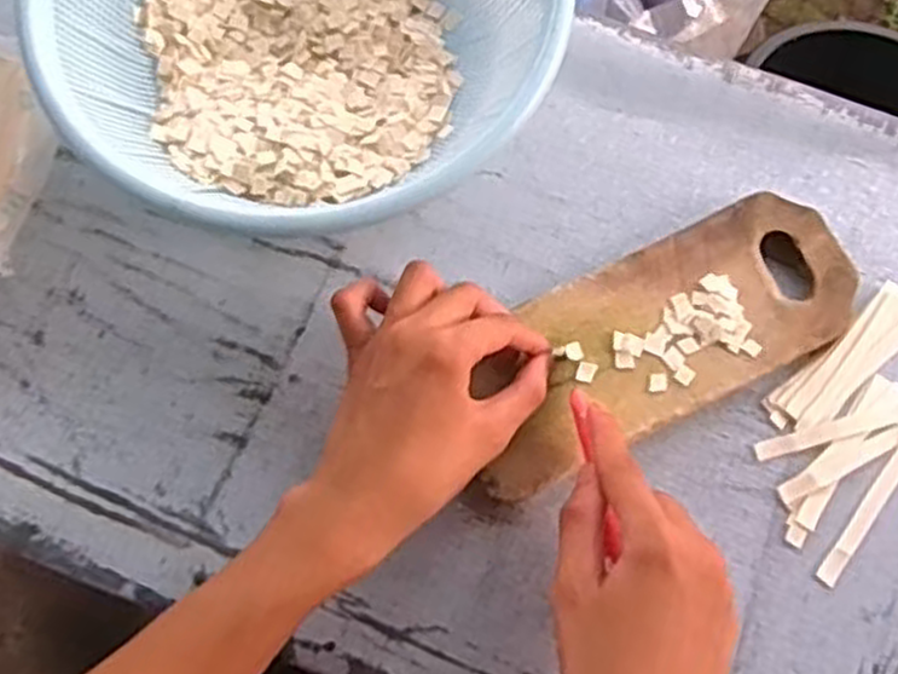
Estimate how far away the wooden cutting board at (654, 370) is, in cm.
50.0
